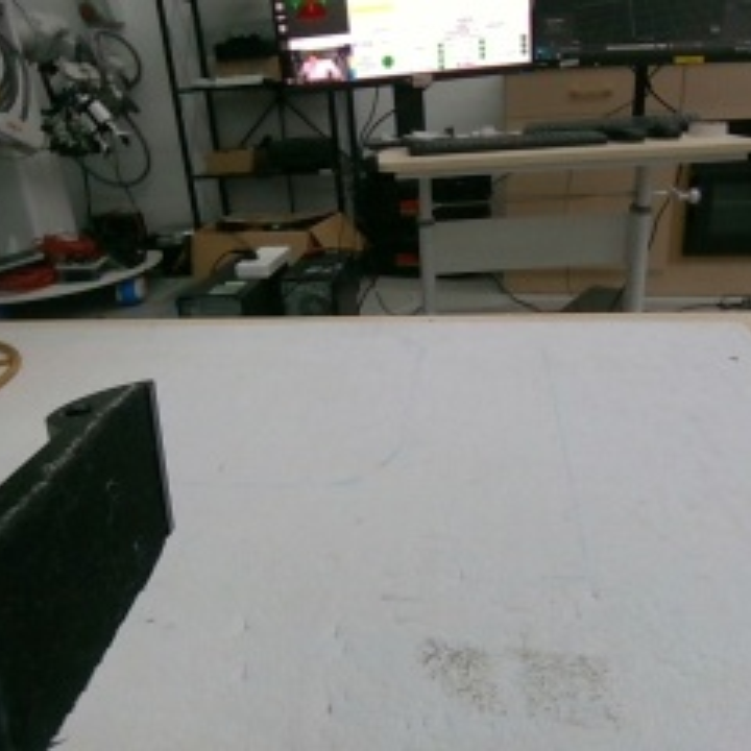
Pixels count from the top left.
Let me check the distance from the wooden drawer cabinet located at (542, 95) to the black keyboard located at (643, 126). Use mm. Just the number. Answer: 919
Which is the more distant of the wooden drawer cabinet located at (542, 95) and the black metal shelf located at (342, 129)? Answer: black metal shelf
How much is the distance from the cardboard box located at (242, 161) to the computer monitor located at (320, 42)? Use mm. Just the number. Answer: 1483
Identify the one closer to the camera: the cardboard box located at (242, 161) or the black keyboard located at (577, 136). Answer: black keyboard
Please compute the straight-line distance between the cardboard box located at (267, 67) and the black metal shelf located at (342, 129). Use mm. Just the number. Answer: 430
